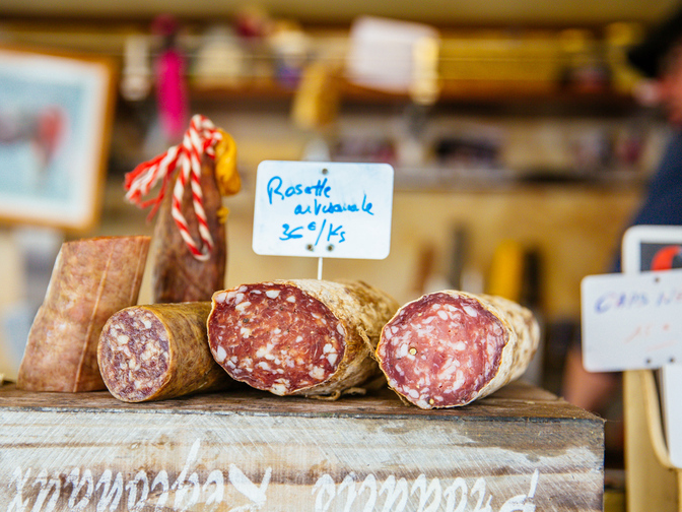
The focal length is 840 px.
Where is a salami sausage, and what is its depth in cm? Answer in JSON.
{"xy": [298, 334], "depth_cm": 50.4}
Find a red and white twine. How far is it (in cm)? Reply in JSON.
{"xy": [188, 171], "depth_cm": 57.7}
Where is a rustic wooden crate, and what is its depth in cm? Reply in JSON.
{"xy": [275, 465], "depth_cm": 48.2}
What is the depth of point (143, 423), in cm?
48.6
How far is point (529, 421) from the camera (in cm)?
47.7
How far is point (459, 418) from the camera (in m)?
0.477
